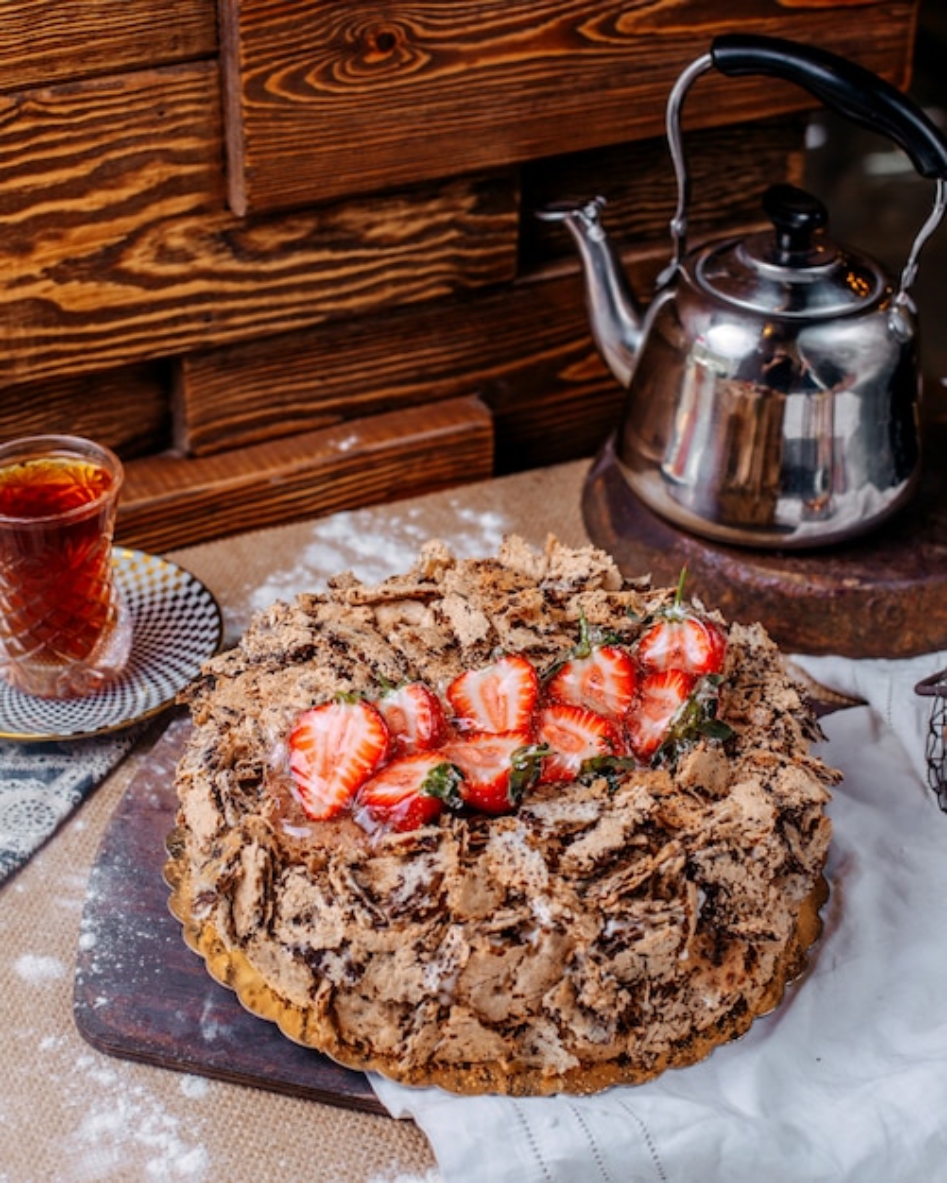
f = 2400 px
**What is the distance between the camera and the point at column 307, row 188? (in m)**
1.180 m

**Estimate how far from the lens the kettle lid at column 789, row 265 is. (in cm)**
110.9 cm

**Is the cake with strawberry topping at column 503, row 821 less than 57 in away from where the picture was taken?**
yes

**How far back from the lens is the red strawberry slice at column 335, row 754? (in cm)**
92.7 cm

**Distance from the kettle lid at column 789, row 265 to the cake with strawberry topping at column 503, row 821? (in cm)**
33.6 cm

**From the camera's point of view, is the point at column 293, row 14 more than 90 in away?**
no

